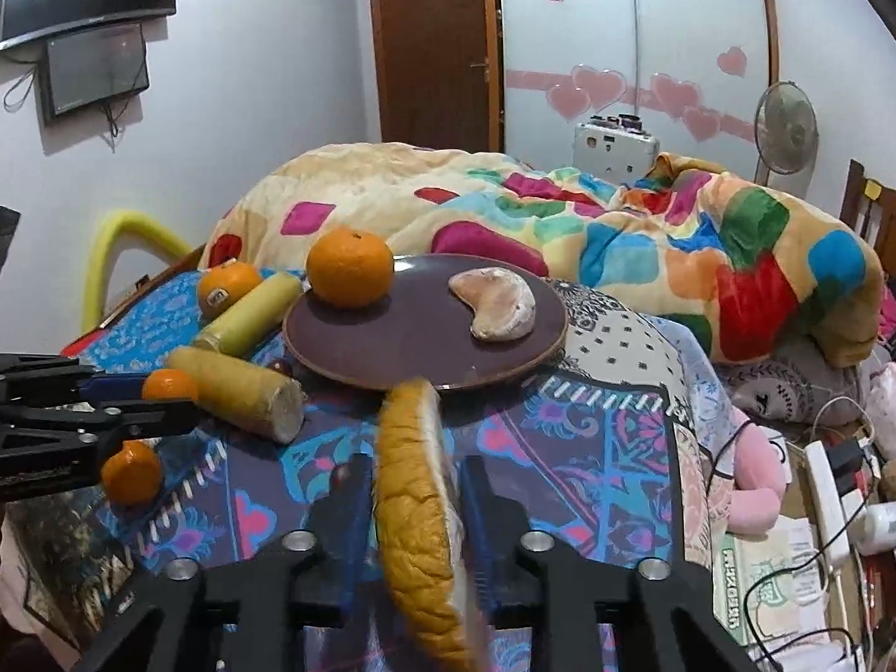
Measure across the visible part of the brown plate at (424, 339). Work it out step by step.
Physical span ≈ 19.2 cm
Opposite edges: (282, 325), (566, 320)
Apparent span = sqrt((566 - 282)^2 + (325 - 320)^2) = 284 px
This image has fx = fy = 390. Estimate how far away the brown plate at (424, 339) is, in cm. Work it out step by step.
Distance from the camera = focal length * physical span / apparent span = 390 * 19.2 / 284 = 26.4 cm
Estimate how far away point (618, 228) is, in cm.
51.9
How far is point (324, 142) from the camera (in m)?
2.05
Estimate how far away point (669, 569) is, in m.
0.06
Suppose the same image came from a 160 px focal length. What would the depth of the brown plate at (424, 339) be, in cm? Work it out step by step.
Distance from the camera = focal length * physical span / apparent span = 160 * 19.2 / 284 = 10.8 cm
